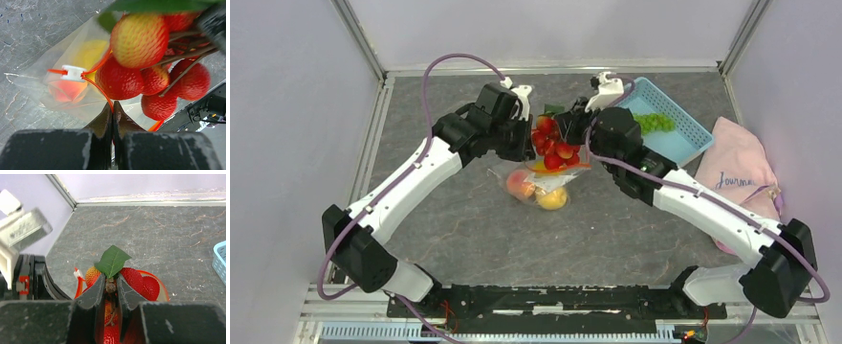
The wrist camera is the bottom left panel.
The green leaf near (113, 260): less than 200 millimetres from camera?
Yes.
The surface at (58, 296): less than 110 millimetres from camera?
No.
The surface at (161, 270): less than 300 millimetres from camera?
No.
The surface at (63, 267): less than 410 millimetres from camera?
No.
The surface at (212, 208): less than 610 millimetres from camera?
Yes.
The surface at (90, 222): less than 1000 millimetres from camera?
Yes.
